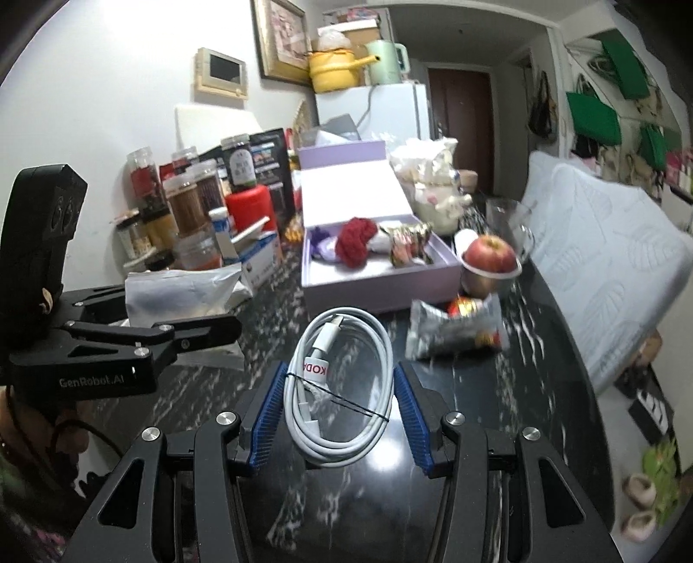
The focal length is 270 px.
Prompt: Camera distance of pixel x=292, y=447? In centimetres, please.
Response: Approx. 21.5 centimetres.

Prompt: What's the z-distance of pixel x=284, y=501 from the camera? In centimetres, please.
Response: Approx. 17.0 centimetres.

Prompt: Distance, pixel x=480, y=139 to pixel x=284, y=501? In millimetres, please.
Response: Approx. 4215 millimetres.

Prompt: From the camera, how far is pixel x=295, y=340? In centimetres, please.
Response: Approx. 33.9 centimetres.

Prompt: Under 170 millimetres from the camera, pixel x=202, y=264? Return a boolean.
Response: False

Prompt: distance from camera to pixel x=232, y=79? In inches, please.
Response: Approx. 22.1 inches.

